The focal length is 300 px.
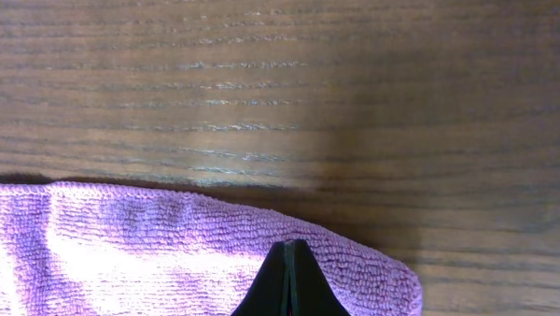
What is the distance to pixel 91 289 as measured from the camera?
0.13 metres

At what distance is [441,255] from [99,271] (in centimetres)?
13.3

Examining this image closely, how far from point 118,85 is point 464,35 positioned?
130 millimetres

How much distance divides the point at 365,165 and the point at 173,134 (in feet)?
0.25

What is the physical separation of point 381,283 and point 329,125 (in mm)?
57

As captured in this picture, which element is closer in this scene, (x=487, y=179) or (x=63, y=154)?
(x=487, y=179)

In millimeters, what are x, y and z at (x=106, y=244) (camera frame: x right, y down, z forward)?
(-67, 34, 119)

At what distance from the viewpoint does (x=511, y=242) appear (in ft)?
0.34

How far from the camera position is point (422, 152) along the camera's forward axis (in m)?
0.11

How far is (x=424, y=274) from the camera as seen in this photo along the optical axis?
11.0cm

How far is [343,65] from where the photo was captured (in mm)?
108

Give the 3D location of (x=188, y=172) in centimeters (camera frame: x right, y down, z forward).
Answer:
(-3.6, 0.6, 12.0)

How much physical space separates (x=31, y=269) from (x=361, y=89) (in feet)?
0.50

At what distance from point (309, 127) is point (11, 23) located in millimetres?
131

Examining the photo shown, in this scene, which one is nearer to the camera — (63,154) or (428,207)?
(428,207)

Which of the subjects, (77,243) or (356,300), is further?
(77,243)

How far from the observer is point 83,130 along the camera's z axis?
0.13 meters

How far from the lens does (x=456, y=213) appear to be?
0.11 m

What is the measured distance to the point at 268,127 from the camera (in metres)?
0.11

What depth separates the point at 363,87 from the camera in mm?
108

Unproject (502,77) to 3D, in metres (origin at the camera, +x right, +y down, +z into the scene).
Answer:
(0.076, -0.027, 0.100)
